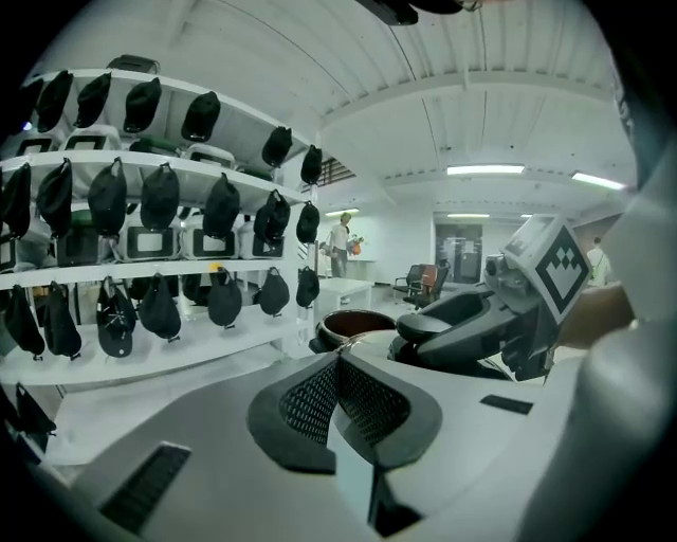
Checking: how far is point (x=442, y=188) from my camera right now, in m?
3.20 m

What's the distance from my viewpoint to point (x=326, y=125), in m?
1.55 m

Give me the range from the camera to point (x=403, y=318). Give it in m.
0.18 m

